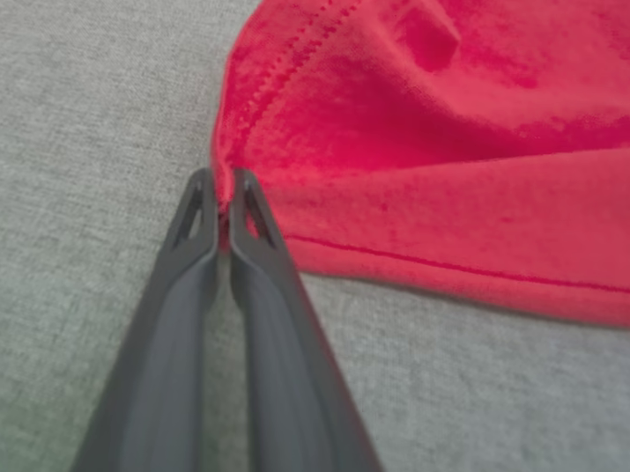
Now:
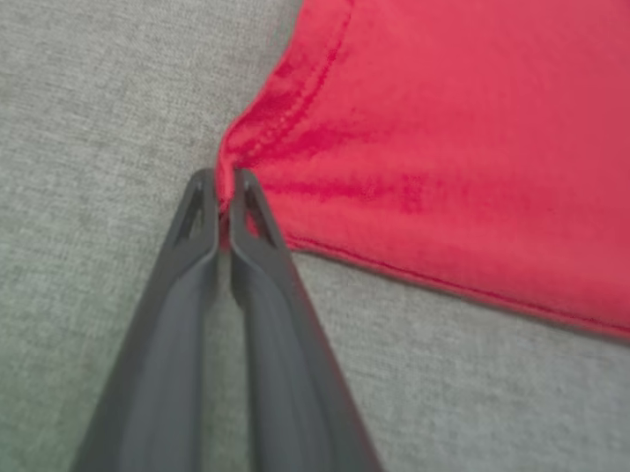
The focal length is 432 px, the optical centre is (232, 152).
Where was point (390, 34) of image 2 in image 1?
[462, 249]
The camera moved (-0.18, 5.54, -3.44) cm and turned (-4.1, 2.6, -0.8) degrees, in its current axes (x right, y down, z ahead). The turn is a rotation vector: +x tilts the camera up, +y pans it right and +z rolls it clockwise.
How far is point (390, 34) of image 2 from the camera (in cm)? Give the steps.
Same point in image 1: (462, 249)
Lens distortion: small
Corrected for the turn = (462, 249) rotated by (4.1, -2.6, 0.8) degrees = (433, 218)
Parallax in y = 218 − 34 = 184 px
Pixels from centre = 218 − 152 = 66 px
Depth = (focal length × move down − pixels from centre × move ahead) ÷ parallax = (432 × 5.54 − 66 × (-3.44)) ÷ 184 = (2393.28 − (-227.04)) ÷ 184 = 2620.32 ÷ 184 = 14.2 cm
